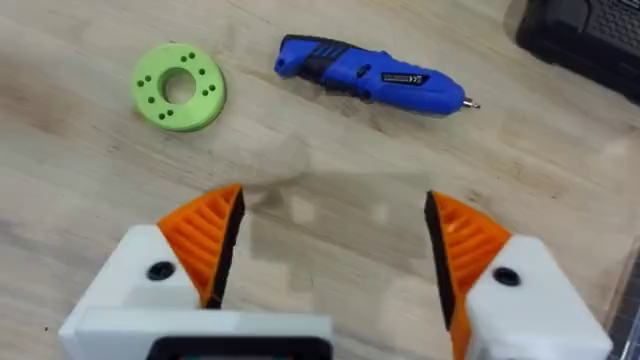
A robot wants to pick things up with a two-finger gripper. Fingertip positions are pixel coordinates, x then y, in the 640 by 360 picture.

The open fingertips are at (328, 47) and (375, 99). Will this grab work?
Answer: No

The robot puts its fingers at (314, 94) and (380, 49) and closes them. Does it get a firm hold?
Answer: Yes

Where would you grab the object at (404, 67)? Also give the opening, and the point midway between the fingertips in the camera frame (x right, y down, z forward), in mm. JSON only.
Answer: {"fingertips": [[362, 111], [375, 45]], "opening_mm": 75, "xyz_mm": [49, -105, 399]}

